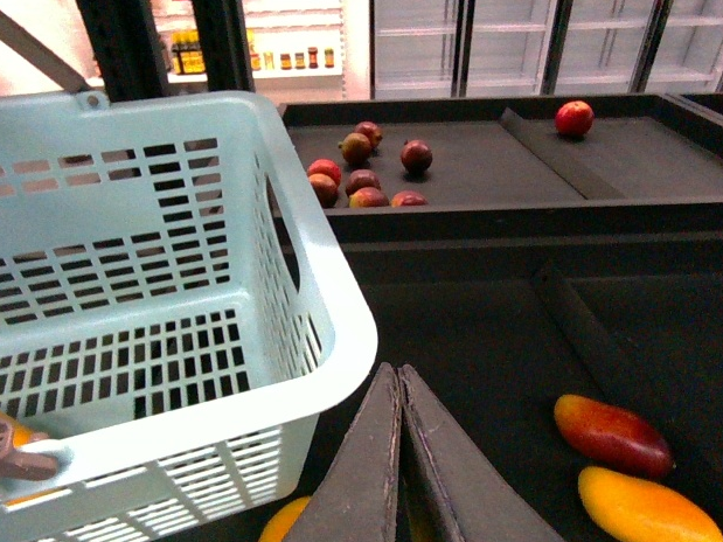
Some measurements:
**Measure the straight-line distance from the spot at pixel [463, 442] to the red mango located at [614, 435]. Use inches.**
around 20.5in

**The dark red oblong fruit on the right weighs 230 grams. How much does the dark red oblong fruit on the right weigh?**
It weighs 230 grams.

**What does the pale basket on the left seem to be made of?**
It seems to be made of plastic.

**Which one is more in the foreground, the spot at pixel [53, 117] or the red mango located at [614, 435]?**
the spot at pixel [53, 117]

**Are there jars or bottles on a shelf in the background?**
Yes, there are.

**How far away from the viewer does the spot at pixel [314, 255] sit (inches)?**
around 9.0in

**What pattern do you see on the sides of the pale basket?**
The sides have rows of small slot-like openings.

